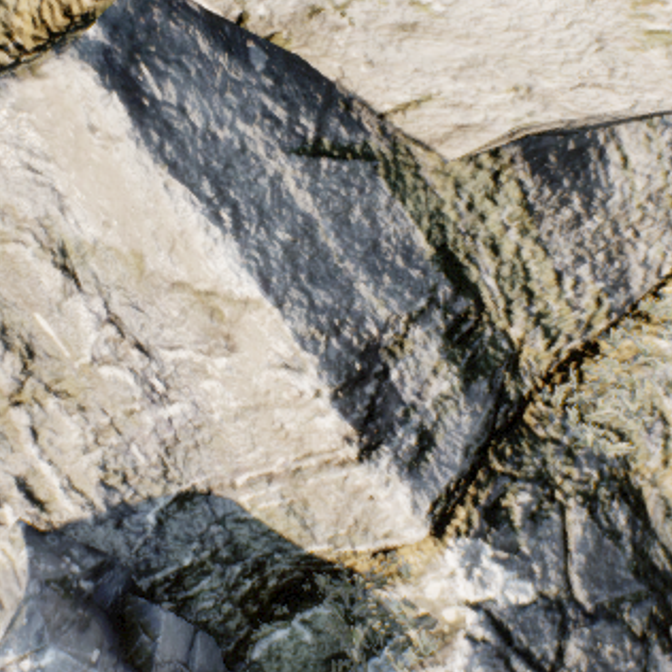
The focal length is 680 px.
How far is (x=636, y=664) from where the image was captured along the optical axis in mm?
7830

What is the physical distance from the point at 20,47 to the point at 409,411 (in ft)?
15.8

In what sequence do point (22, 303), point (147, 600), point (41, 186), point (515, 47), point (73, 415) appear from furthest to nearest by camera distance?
point (147, 600)
point (73, 415)
point (22, 303)
point (41, 186)
point (515, 47)

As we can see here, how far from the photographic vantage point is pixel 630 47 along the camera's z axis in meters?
4.63

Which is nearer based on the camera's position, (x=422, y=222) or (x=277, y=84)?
(x=277, y=84)

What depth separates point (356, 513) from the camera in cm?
664

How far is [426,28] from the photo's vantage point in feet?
16.2

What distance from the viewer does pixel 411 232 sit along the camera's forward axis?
6157 mm

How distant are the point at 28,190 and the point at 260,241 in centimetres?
207

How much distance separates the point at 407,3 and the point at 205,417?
3.95m

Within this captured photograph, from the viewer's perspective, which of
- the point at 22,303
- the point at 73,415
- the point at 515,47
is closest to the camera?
the point at 515,47

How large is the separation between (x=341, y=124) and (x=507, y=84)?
1346mm

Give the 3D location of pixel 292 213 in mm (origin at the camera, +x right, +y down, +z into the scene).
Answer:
(-392, -1042, 5627)

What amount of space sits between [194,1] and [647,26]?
317 cm

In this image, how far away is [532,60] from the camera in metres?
4.94

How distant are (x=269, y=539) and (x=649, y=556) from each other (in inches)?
151

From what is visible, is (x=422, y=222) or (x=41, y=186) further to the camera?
(x=422, y=222)

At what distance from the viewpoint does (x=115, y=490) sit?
6.85m

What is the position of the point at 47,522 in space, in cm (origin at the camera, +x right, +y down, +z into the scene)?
(-299, 189, 688)

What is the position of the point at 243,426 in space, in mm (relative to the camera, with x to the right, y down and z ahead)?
(-888, 798, 6310)

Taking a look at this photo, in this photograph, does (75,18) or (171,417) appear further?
(171,417)

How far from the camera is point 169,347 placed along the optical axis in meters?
6.05

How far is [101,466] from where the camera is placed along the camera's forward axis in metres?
6.76
